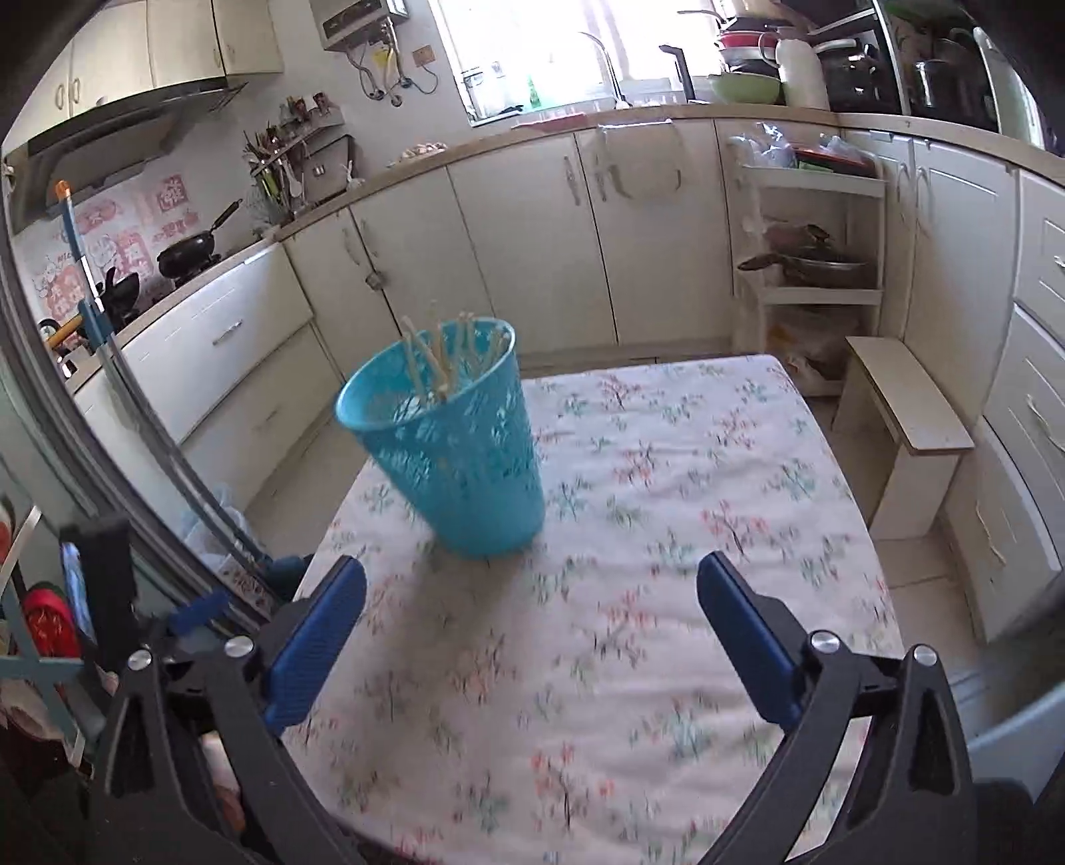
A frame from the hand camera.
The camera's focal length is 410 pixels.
How long is the teal perforated plastic basket, as best you can tell?
0.178 meters.

farther from camera: the floral-print tablecloth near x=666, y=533 or the teal perforated plastic basket?
The floral-print tablecloth.

Is the teal perforated plastic basket's width bigger than 0.06 meters? Return a boolean.
True

